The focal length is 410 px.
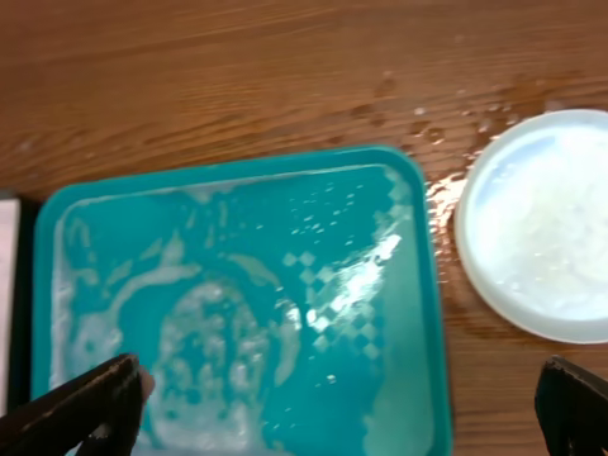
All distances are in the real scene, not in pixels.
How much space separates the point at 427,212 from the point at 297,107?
0.169 meters

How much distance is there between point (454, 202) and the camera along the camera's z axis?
36.0 centimetres

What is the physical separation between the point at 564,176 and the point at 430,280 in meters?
0.143

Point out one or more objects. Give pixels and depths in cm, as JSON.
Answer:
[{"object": "plate", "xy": [584, 226], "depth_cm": 32.0}, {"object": "turquoise tray", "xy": [392, 380], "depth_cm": 35.4}]

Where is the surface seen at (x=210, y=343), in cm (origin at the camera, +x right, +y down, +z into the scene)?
(-8.9, 11.2, 40.6)

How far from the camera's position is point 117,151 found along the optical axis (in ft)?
1.531

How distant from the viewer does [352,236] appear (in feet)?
1.247

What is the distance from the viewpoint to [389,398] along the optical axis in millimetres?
352

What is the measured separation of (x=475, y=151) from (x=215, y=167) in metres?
0.249

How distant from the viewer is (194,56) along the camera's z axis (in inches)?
17.91

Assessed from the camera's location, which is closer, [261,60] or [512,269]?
[512,269]

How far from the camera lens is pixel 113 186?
450mm

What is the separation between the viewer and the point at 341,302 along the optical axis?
37.5 centimetres

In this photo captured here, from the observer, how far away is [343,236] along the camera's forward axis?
382mm

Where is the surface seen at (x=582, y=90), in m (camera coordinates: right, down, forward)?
(0.246, -0.122, 0.341)

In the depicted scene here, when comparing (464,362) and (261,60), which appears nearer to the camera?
(464,362)

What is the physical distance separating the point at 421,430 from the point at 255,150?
0.992 feet

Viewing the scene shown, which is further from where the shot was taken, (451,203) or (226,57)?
(226,57)
